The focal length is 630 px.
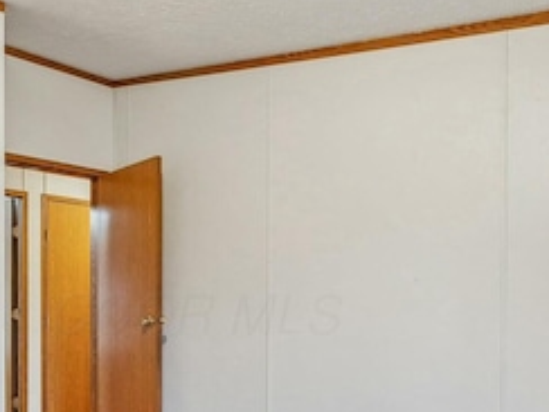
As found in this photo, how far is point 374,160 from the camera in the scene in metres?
3.42

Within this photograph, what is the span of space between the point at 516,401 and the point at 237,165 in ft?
6.54

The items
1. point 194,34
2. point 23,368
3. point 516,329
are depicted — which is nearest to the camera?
point 516,329

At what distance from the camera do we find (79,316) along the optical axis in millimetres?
5579

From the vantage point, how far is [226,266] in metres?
3.85

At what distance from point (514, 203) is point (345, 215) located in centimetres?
82

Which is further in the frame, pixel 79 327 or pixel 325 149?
pixel 79 327

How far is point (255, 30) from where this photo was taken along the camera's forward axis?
3436 mm

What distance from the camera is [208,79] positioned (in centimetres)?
406

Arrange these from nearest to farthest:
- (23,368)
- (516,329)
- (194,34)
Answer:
(516,329), (194,34), (23,368)

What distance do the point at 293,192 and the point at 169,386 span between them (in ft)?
4.93

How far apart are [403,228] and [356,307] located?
468mm

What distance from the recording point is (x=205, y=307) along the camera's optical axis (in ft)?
12.8

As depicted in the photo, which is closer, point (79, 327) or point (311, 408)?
point (311, 408)

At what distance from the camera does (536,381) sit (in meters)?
2.88

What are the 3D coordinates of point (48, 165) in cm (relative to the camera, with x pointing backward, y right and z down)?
(-399, -146, -25)

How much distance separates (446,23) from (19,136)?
7.90ft

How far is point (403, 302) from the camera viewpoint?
324 centimetres

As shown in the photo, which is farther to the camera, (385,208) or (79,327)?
(79,327)

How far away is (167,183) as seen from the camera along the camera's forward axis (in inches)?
164

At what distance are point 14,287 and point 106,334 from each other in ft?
4.86

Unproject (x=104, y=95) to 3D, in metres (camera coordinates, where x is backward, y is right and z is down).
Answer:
(-4.39, -1.18, -0.73)

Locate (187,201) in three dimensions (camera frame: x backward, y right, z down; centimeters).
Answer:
(-407, -57, -1)
